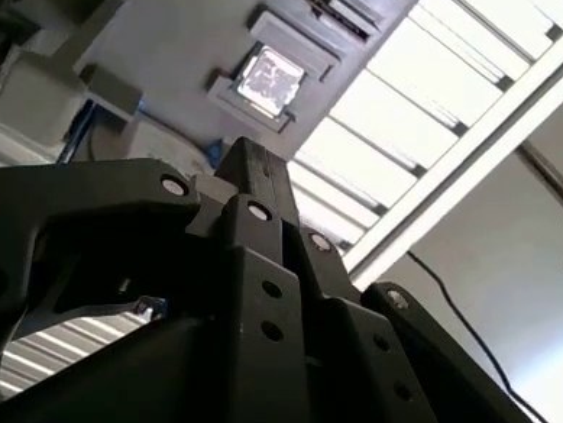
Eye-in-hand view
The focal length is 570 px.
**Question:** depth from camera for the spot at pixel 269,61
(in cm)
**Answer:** 34.4 cm

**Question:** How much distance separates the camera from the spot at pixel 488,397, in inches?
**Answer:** 3.9 in

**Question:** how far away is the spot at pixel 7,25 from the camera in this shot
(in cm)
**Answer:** 31.2 cm

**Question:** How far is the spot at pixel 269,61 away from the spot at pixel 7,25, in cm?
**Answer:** 15.4 cm

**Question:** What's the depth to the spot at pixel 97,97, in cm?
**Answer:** 31.7 cm

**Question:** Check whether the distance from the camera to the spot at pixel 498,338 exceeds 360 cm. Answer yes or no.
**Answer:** No

